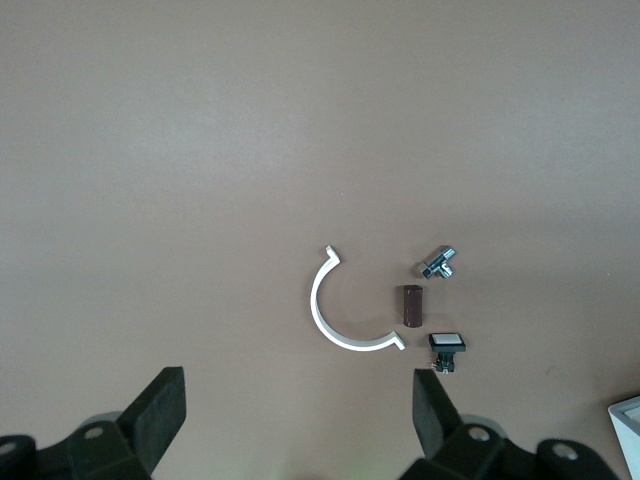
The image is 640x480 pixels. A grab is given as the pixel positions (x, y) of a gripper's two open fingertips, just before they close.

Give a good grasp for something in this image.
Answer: [[417, 346], [470, 349]]

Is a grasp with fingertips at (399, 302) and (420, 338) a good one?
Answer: No

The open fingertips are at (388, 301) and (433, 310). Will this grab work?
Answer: Yes

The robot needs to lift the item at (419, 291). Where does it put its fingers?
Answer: [[396, 304], [426, 304]]

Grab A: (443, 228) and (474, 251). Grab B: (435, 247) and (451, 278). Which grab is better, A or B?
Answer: B

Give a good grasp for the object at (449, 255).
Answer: [[428, 251], [452, 278]]

